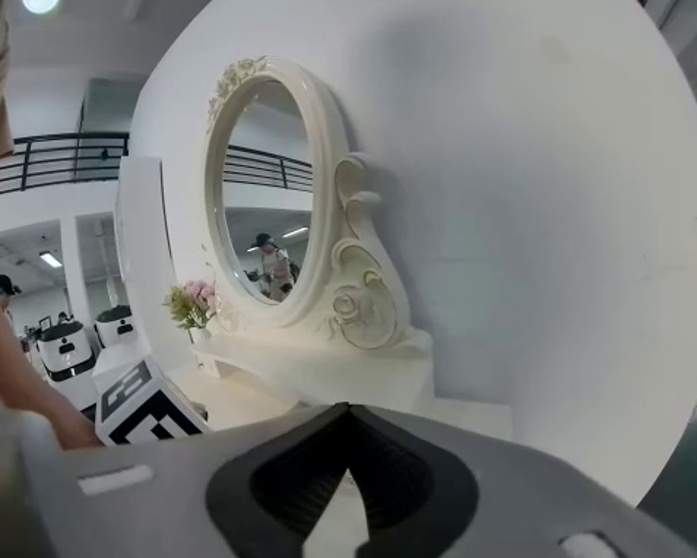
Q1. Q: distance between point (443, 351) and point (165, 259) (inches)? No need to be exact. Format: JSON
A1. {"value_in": 57}

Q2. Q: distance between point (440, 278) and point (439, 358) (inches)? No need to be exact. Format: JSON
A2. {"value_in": 5}

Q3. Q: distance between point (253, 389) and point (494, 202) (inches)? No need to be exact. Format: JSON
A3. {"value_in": 24}

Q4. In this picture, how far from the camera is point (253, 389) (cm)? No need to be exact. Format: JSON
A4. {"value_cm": 48}

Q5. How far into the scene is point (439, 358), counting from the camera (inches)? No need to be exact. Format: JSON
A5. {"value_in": 14}

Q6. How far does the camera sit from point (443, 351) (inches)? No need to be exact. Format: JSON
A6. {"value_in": 13}

